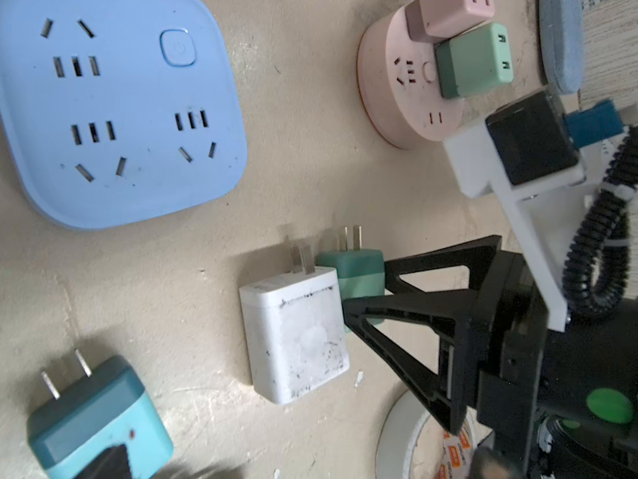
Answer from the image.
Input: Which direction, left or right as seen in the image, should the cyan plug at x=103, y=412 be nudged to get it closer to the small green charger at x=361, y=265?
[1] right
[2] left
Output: [1]
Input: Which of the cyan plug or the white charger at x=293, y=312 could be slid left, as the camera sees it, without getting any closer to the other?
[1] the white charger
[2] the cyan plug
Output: [2]
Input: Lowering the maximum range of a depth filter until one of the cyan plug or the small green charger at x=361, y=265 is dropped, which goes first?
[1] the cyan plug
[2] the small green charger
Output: [2]
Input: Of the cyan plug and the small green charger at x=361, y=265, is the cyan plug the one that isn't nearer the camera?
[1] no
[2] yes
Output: [1]
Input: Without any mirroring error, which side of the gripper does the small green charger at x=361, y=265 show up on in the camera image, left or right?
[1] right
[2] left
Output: [1]
